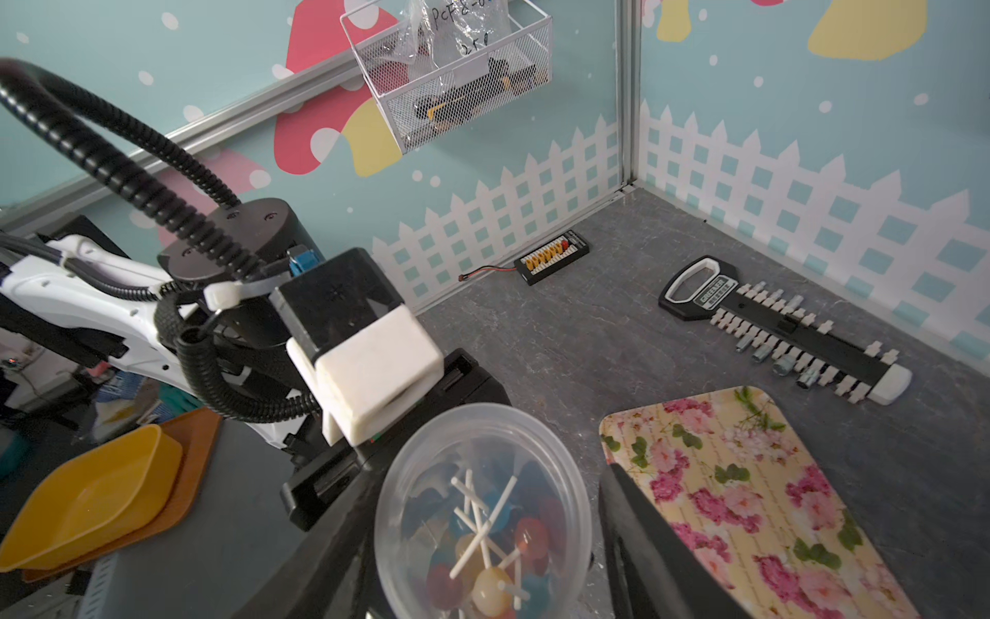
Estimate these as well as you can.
What left-right shift would put the TCP in line with the jar seen at (481, 509)?
Left: 0.002 m
how much do we translate the arm in the plane perpendicular to the gripper's axis to target the candies seen at (487, 551)
Left: 0.000 m, down: 0.011 m
wrist view, how much up or down to line the jaws with the jar seen at (481, 509)?
Down: 0.006 m
